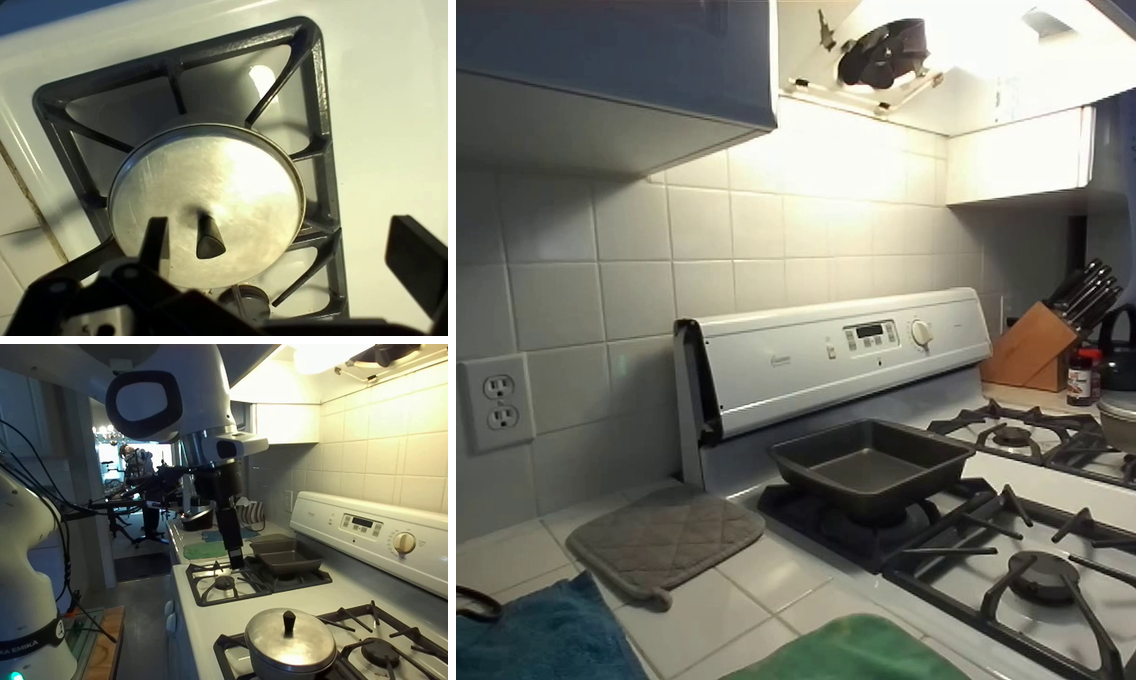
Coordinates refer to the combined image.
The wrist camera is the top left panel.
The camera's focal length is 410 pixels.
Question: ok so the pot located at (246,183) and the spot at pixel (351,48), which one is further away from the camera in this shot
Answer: The spot at pixel (351,48).

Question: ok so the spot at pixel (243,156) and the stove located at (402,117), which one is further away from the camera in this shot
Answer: The stove located at (402,117).

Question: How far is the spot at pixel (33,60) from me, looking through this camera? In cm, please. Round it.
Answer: 35 centimetres.

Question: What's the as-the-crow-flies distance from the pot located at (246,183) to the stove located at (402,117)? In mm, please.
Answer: 193 millimetres.

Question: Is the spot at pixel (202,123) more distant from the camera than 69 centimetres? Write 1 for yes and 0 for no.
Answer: 0

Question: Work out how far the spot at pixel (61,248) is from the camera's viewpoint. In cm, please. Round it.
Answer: 45 centimetres.

